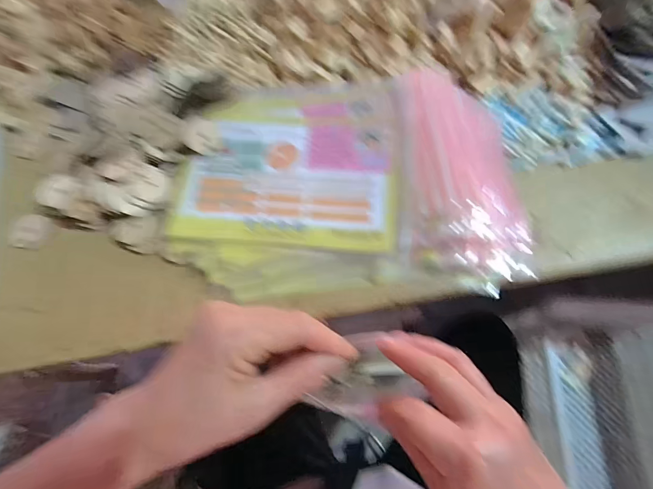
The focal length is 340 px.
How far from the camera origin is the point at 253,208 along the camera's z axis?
1.038ft

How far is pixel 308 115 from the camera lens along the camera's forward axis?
14.03 inches

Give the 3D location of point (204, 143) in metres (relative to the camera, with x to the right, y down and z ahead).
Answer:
(-0.122, -0.101, 0.341)

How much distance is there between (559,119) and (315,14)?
0.960 feet

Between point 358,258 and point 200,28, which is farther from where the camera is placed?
point 200,28

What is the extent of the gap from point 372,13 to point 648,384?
1.135 m

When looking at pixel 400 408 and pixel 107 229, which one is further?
pixel 107 229

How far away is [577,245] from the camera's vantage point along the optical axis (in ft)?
1.100

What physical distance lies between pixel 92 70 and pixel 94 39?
0.045 meters

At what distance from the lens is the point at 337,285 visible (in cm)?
31.6

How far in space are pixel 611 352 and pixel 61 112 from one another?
1.357m

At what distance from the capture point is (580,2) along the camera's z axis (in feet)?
1.293

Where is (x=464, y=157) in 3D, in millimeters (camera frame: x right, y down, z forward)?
(127, -80, 315)

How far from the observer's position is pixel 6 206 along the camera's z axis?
0.328 meters

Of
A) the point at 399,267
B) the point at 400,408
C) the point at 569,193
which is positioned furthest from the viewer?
the point at 569,193

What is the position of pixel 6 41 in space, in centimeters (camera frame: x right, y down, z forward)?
(-35.2, -22.4, 37.7)

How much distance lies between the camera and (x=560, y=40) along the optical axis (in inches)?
14.78

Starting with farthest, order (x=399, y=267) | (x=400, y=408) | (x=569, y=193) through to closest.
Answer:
(x=569, y=193), (x=399, y=267), (x=400, y=408)

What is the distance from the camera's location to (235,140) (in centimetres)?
34.5

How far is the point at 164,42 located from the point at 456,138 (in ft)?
1.127

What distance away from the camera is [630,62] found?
1.211ft

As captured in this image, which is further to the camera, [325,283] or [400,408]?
[325,283]

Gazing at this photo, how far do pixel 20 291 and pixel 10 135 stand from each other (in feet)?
0.590
